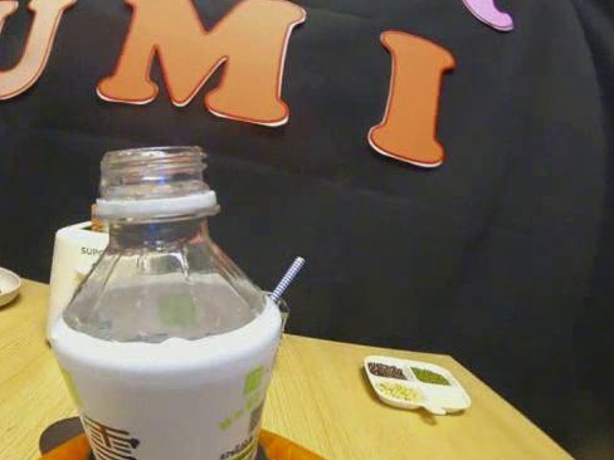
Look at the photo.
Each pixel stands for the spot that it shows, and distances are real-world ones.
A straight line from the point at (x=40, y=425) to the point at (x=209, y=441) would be 26.9 cm long.
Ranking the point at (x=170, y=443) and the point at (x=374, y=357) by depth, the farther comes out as the point at (x=374, y=357).
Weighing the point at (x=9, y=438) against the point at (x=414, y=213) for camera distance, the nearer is the point at (x=9, y=438).
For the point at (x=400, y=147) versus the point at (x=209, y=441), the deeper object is the point at (x=400, y=147).
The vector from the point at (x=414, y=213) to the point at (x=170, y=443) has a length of 68.1 cm.
